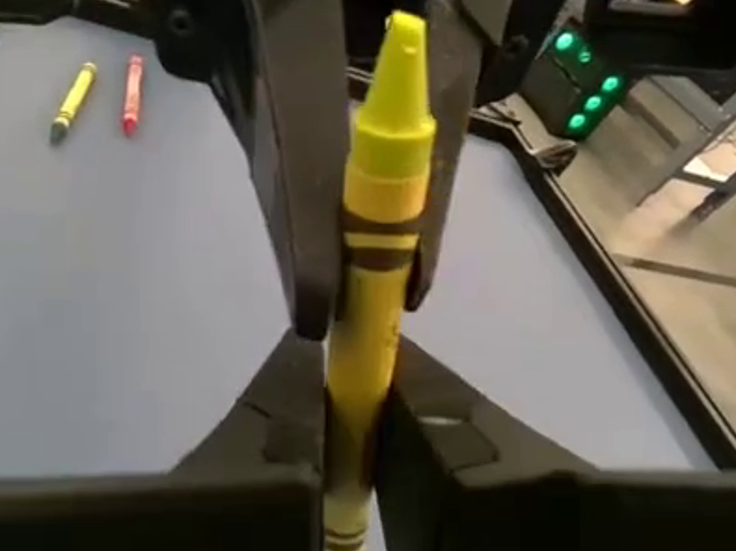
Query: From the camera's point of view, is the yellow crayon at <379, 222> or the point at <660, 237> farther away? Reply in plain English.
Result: The point at <660, 237> is the more distant one.
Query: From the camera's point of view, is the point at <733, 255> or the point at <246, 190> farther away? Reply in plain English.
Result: Farther: the point at <733, 255>
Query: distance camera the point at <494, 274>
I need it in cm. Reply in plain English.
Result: Approximately 47.5 cm.
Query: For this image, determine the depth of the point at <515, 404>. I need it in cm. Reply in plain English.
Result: Looks like 38.4 cm.
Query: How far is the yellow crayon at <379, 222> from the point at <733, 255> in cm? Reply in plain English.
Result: They're about 392.9 cm apart.
